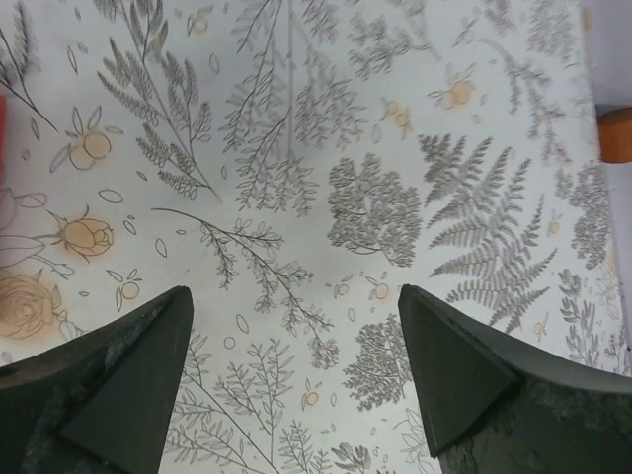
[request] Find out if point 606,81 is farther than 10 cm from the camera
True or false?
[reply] True
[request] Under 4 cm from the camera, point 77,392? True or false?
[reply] False
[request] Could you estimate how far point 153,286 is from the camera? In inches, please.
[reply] 8 in, roughly.
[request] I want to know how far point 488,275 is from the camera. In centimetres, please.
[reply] Roughly 28 cm.
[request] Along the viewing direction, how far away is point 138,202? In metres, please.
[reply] I'd say 0.18 m.
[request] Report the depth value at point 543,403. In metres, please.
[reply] That's 0.06 m.
